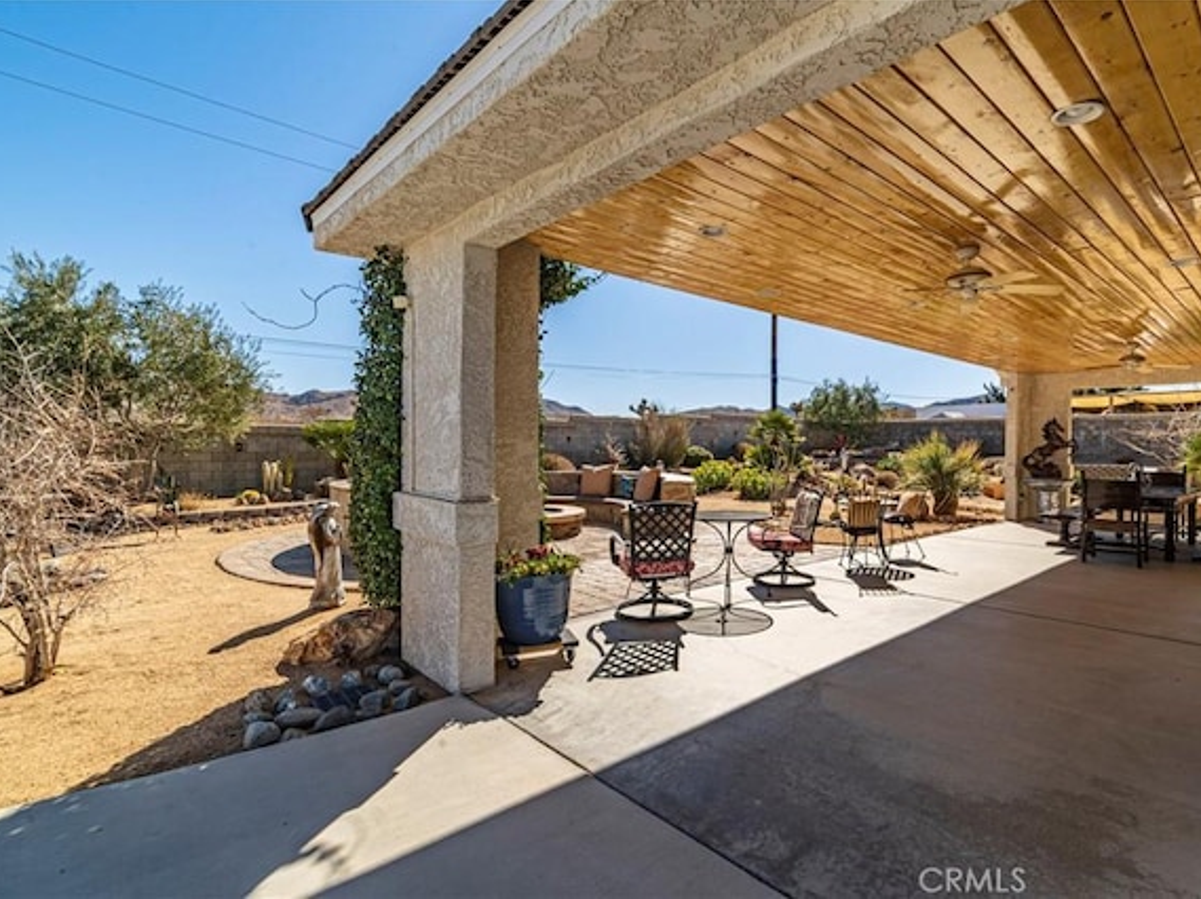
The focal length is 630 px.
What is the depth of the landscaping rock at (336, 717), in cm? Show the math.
Edges: (313, 726), (355, 714)
Physical size: about 22.2 cm
Size in pixels = sqrt((355 - 313)^2 + (726 - 714)^2) = 44 px
Distance = focal length * physical size / size in pixels = 630 * 22.2 / 44 = 317.9 cm
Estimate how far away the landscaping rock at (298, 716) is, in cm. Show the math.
Edges: (275, 717), (320, 716)
Physical size: about 23.4 cm
Size in pixels = sqrt((320 - 275)^2 + (717 - 716)^2) = 45 px
Distance = focal length * physical size / size in pixels = 630 * 23.4 / 45 = 327.6 cm
